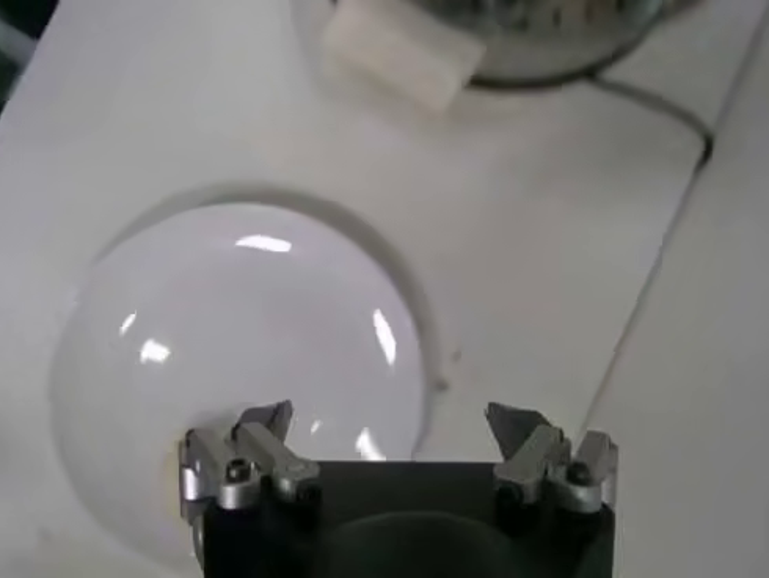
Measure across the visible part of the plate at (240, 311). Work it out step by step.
Physical size ≈ 30.9 cm
Opposite edges: (60, 454), (393, 284)
Size in pixels = √((393 - 60)² + (454 - 284)²) = 374 px
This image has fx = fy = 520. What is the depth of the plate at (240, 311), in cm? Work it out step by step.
Distance = focal length · physical size / size in pixels = 520 · 30.9 / 374 = 43.0 cm
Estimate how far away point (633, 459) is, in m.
0.490
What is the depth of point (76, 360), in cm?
42.3
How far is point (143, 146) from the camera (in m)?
0.434
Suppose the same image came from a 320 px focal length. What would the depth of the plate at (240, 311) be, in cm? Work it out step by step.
Distance = focal length · physical size / size in pixels = 320 · 30.9 / 374 = 26.4 cm
